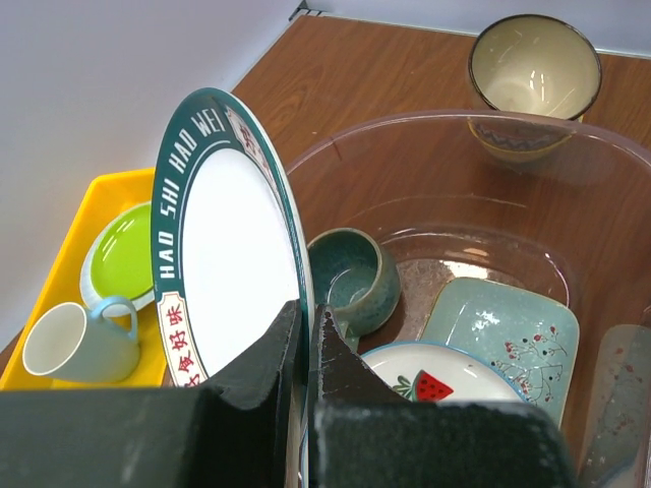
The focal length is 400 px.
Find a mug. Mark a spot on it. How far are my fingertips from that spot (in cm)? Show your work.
Where the fingertips would meet: at (310, 312), depth: about 14.8 cm
Mug: at (103, 355), depth: about 45.1 cm
Forward = object depth - fingertip depth = 45.1 - 14.8 = 30.3 cm
Right of the fingertips: about -25.5 cm
Down from the fingertips: about 10.0 cm
Straight-line distance = sqrt(forward^2 + right^2 + down^2) = sqrt(30.3^2 + (-25.5)^2 + 10.0^2) = 40.8 cm
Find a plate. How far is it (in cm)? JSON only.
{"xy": [229, 253], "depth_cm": 22.4}
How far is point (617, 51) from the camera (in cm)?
54.7
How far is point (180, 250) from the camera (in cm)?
27.0
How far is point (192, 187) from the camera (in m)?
0.245
